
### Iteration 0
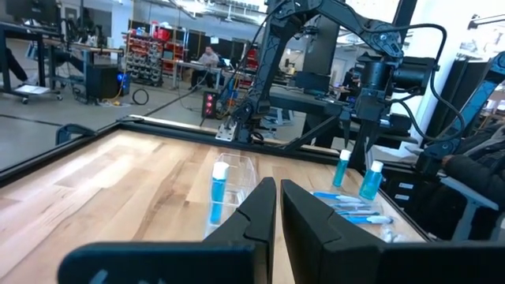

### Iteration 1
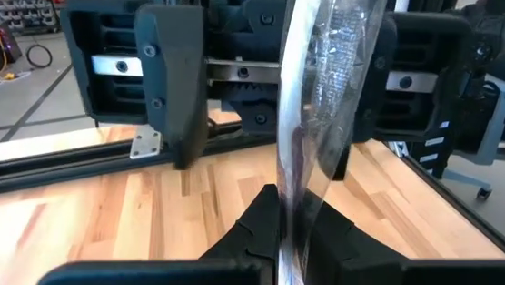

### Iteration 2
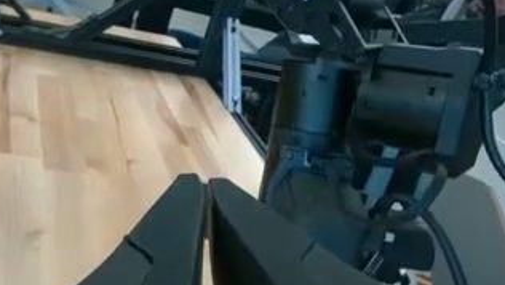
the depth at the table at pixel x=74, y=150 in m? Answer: 0.51 metres.
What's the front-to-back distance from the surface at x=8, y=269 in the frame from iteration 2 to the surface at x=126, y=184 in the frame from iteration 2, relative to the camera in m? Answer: 0.15 metres.
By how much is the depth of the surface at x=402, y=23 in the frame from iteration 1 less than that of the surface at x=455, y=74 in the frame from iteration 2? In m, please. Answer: 0.17 metres.
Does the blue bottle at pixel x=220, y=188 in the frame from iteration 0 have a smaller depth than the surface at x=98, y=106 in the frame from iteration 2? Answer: Yes.
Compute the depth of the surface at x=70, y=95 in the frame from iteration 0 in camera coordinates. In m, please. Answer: 3.53 metres.
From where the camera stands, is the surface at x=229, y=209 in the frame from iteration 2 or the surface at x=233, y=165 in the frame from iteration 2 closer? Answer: The surface at x=229, y=209 in the frame from iteration 2.
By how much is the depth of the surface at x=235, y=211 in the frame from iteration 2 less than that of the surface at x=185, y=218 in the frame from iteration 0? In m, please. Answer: 0.32 metres.
